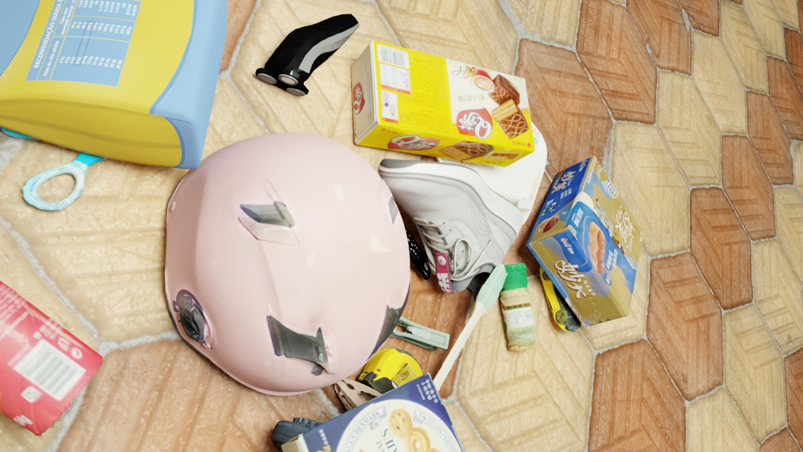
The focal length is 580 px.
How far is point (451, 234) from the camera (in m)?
0.61
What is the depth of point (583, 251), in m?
0.79
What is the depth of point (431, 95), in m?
0.69
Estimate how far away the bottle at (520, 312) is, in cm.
75.5
